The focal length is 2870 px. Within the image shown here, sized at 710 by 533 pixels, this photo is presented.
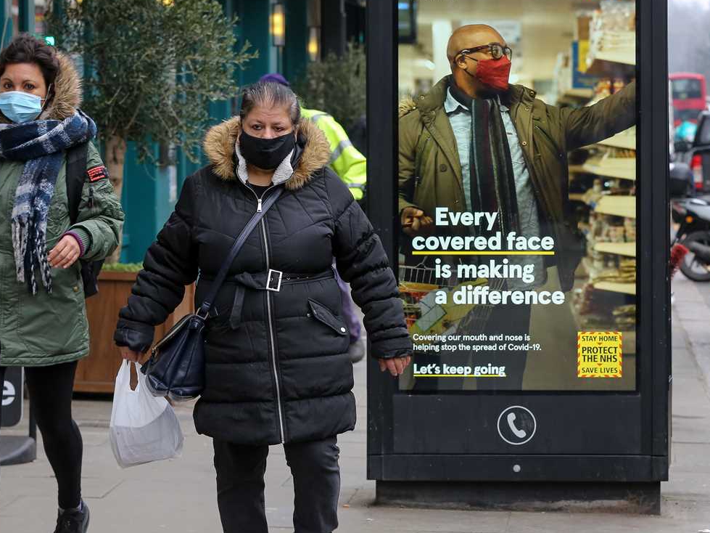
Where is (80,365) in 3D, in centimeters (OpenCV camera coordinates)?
(-164, 59, 1715)

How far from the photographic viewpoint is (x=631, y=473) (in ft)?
38.1

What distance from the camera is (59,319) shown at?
387 inches

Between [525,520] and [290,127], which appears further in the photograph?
[525,520]

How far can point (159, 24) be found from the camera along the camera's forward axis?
17731 millimetres

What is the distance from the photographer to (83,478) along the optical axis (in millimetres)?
12975

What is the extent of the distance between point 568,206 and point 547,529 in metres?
1.30

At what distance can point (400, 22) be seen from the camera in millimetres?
11508

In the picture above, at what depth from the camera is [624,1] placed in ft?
37.5

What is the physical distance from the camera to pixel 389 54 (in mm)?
11500

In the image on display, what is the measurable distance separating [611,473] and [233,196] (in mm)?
3201

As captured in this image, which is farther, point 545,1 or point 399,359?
point 545,1

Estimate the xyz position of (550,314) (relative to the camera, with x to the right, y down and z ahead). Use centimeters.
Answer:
(80, 19, 1165)

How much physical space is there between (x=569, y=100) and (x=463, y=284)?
87cm

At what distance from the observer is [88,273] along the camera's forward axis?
10100 millimetres

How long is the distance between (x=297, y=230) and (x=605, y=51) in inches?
117

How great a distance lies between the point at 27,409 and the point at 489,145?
614cm

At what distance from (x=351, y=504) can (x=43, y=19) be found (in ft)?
25.5

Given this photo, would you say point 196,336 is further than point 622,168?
No

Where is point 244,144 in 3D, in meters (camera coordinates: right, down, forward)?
(-0.34, -0.38, 8.89)

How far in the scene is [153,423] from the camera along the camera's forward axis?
923 cm
